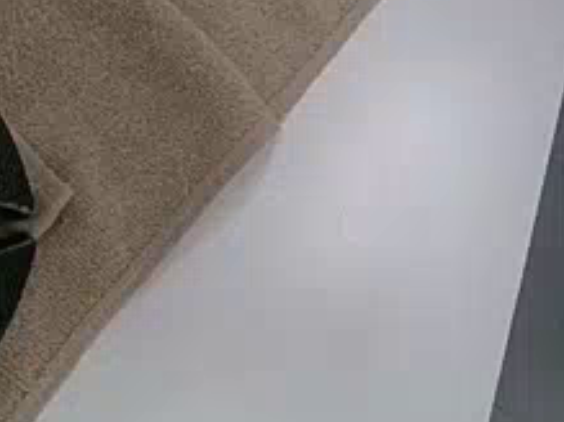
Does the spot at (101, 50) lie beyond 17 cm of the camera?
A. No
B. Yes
B. Yes
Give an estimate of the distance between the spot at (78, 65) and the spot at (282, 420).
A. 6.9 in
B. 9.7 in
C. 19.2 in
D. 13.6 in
A. 6.9 in
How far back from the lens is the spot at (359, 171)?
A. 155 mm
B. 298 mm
B. 298 mm
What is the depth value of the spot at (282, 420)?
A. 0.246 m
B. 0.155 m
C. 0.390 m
A. 0.246 m
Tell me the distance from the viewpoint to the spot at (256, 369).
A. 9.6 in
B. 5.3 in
A. 9.6 in
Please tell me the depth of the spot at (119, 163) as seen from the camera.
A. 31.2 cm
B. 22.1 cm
B. 22.1 cm
